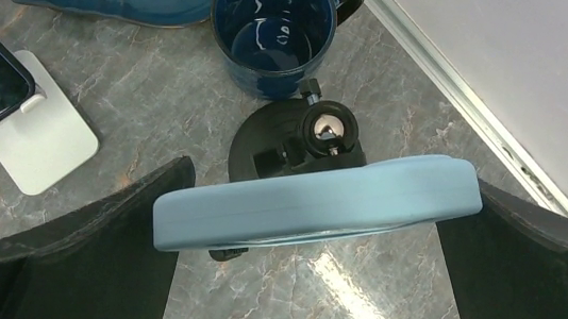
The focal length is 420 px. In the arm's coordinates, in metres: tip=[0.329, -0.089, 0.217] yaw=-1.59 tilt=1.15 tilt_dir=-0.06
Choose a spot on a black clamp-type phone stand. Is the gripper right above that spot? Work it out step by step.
Black clamp-type phone stand: at (315, 130)
Where the gripper would land: (289, 202)
Error right in the picture ≈ 0.007 m
Error up in the picture ≈ 0.024 m
Picture right, in the arm's axes = (cos(yaw), sin(yaw)) = (cos(-1.59), sin(-1.59)) = (-0.019, -1.000)
Picture up, in the arm's axes = (-sin(yaw), cos(yaw)) = (1.000, -0.019)
Move = error right · picture right + error up · picture up = 0.007 · (-0.019, -1.000) + 0.024 · (1.000, -0.019) = (0.024, -0.007) m
Target = tip + move = (0.329, -0.089) + (0.024, -0.007) = (0.353, -0.096) m
Length of the move = √(0.024² + (-0.007)²) = 0.025 m
Lined up (within 0.02 m)? 0.025 ≥ 0.02, so no
